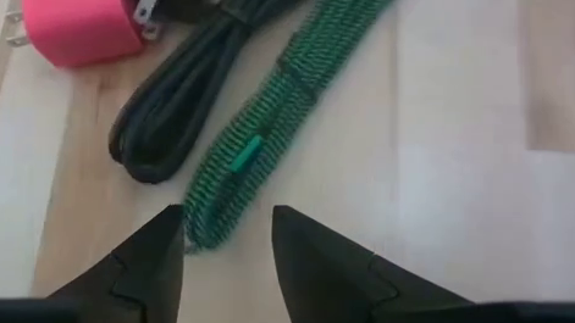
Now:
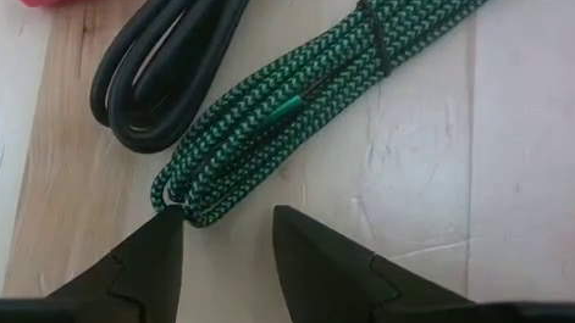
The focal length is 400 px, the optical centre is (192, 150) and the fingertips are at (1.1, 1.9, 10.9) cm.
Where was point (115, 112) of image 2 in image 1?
[128, 153]
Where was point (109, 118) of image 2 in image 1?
[122, 157]
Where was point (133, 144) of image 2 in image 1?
[141, 177]
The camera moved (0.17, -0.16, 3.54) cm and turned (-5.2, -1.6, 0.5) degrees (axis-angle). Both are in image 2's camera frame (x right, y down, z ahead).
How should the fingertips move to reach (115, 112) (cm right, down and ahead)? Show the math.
Same point in image 1: (128, 153)
Lens distortion: small
With the camera's turn undone = (128, 153) rotated by (5.2, 1.6, -0.5) degrees = (139, 117)
Disparity in x = 139 - 115 = 24 px
Pixels from centre = 139 - 192 = -53 px
Depth = (focal length * move right - pixels from centre * move ahead) / disparity = (400 * 0.17 - (-53) * 3.54) / 24 = (68 - (-187.62)) / 24 = 255.62 / 24 = 10.7 cm
Right of the camera = (x - centre x) * depth / focal length = (115 - 192) * 10.7 / 400 = -2.1 cm
Down from the camera = (y - centre y) * depth / focal length = (112 - 150) * 10.7 / 400 = -1.0 cm
Offset = (right, down, depth) - fingertips = (-2.1, -1.0, 10.7) - (1.1, 1.9, 10.9) = (-3.2, -2.9, -0.2) cm
If I closed now, would that point be between the fingertips? no
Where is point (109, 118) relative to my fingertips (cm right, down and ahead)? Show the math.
Same point in image 1: (122, 157)
Lens distortion: small
With the camera's turn undone = (122, 157) rotated by (5.2, 1.6, -0.5) degrees = (133, 121)
Disparity in x = 133 - 109 = 24 px
Pixels from centre = 133 - 192 = -59 px
Depth = (focal length * move right - pixels from centre * move ahead) / disparity = (400 * 0.17 - (-59) * 3.54) / 24 = (68 - (-208.86)) / 24 = 276.86 / 24 = 11.5 cm
Right of the camera = (x - centre x) * depth / focal length = (109 - 192) * 11.5 / 400 = -2.4 cm
Down from the camera = (y - centre y) * depth / focal length = (118 - 150) * 11.5 / 400 = -0.9 cm
Offset = (right, down, depth) - fingertips = (-2.4, -0.9, 11.5) - (1.1, 1.9, 10.9) = (-3.5, -2.8, 0.6) cm
If I closed now, would that point be between the fingertips? no
